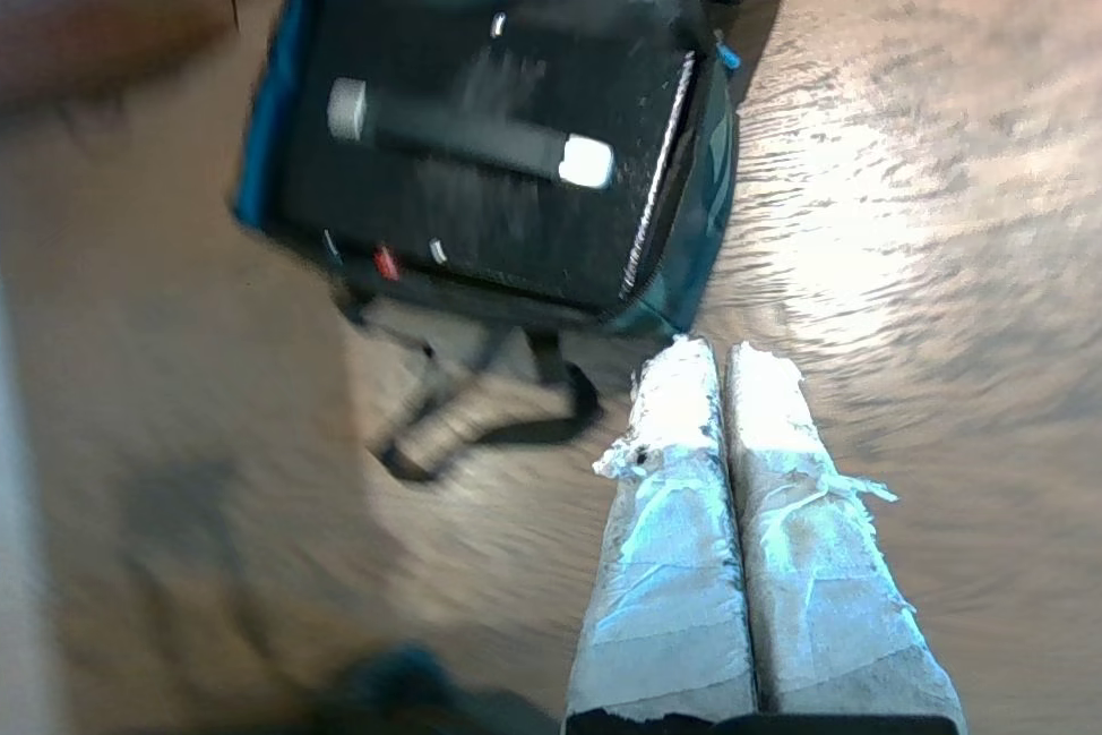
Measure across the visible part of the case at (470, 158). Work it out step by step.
True size ≈ 32.9 cm
Opposite edges: (244, 149), (736, 169)
Size in the image = √((736 − 244)² + (169 − 149)²) = 492 px
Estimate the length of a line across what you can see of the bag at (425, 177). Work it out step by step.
True size ≈ 33.3 cm
Opposite edges: (238, 177), (735, 177)
Size in the image = 735 − 238 = 497 px
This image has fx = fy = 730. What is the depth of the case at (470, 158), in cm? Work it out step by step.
Distance = focal length × true size / size in the image = 730 × 32.9 / 492 = 48.8 cm
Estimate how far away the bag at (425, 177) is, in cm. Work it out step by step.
Distance = focal length × true size / size in the image = 730 × 33.3 / 497 = 48.9 cm
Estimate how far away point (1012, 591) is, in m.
0.546
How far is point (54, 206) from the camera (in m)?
0.692
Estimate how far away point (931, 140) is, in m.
0.552
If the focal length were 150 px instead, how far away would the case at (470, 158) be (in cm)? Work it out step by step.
Distance = focal length × true size / size in the image = 150 × 32.9 / 492 = 10.0 cm
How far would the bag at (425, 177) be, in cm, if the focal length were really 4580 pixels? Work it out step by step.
Distance = focal length × true size / size in the image = 4580 × 33.3 / 497 = 306.9 cm
